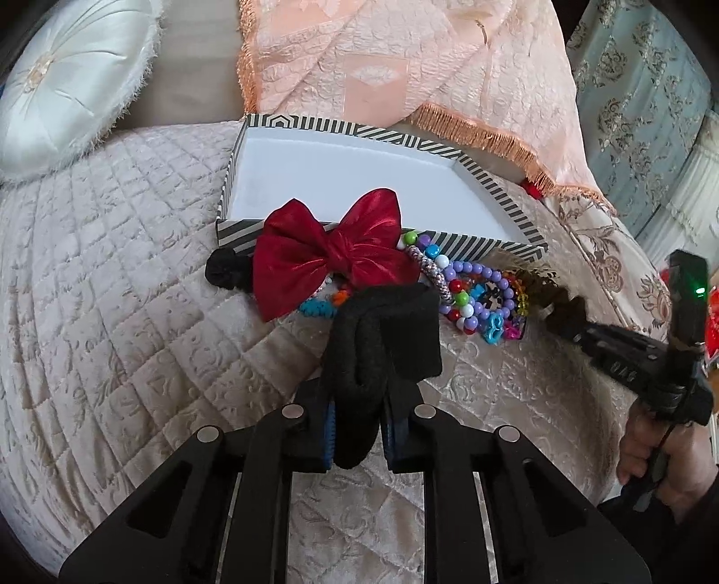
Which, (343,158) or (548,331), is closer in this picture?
(548,331)

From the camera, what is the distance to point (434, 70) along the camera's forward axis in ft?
1.060

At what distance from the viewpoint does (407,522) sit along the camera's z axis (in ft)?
0.327

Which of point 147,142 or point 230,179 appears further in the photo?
point 147,142

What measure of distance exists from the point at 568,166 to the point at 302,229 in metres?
0.775

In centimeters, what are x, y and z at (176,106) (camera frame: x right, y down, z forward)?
(-31.9, -33.4, 32.8)

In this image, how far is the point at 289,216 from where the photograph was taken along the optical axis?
135 millimetres

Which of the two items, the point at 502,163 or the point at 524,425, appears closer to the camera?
the point at 524,425

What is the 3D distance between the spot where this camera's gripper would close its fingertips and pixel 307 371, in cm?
2.9

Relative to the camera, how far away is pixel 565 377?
18.6 centimetres

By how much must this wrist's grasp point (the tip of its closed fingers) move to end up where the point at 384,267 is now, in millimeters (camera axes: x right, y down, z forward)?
(18, -51, 40)

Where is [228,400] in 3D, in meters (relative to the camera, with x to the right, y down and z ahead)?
(-0.063, 0.052, 0.118)

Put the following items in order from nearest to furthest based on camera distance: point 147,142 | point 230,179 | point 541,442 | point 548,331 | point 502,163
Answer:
point 541,442
point 230,179
point 548,331
point 147,142
point 502,163

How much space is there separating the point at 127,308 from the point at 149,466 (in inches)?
3.83

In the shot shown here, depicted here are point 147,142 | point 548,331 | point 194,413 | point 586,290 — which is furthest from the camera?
point 586,290

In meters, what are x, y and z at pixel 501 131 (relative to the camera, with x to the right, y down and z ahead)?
(0.280, -0.314, 0.412)

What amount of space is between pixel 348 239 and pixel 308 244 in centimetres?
2.7

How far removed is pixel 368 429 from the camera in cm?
8.9

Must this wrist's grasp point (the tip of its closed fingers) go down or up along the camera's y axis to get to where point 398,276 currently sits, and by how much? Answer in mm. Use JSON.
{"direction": "up", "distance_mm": 46}

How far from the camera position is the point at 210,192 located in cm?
21.7

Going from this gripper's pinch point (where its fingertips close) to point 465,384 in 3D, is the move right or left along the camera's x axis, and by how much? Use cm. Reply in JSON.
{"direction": "right", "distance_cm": 7.0}

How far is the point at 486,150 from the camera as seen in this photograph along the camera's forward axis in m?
0.451

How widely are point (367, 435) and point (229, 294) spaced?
0.119 meters

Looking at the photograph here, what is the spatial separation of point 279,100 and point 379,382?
17.27 inches

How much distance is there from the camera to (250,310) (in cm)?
15.6

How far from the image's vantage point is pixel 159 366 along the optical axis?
116 millimetres

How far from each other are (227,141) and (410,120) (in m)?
0.298
